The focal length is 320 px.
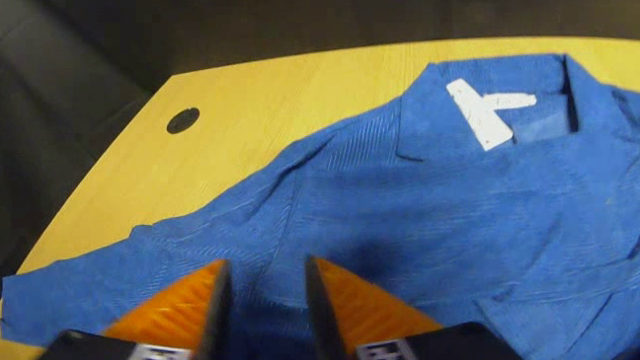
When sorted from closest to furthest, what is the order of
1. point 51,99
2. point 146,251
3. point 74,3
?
point 146,251 → point 74,3 → point 51,99

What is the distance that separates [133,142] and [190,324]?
0.417 metres

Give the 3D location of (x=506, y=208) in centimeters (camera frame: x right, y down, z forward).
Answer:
(13.1, 2.8, 19.5)

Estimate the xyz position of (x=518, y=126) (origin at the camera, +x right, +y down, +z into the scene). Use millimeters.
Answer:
(173, -43, 232)

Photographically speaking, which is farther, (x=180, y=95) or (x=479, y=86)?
(x=180, y=95)

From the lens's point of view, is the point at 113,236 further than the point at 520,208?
Yes

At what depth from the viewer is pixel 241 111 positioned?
37.4 centimetres

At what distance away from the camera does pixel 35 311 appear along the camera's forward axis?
22.1cm

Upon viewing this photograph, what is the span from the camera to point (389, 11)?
328 millimetres

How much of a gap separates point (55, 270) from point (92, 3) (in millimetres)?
433

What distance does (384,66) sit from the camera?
0.354 m

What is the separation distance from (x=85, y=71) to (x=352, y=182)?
1.652 feet

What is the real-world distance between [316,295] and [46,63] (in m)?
0.598

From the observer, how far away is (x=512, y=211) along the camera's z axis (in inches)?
7.56

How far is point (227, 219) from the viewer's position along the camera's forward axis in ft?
0.885

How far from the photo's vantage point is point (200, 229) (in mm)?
269

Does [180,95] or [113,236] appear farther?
[180,95]

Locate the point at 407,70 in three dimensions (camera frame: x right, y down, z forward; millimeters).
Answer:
(105, -138, 337)

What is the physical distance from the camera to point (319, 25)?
368mm

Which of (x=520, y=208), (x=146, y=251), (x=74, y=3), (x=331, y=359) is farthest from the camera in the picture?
(x=74, y=3)

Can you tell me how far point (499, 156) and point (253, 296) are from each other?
217 millimetres

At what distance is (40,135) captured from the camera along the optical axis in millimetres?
498

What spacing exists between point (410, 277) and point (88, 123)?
2.151 feet
